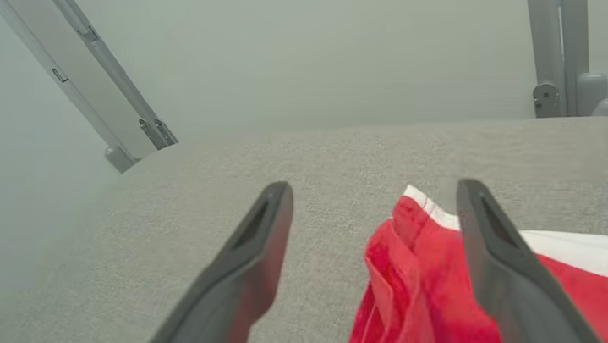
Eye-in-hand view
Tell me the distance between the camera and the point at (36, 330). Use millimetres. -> 370 millimeters
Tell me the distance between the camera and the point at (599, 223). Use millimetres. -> 215 millimeters
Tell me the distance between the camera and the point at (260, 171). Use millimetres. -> 414 millimeters
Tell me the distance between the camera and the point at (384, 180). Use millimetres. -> 324 millimeters
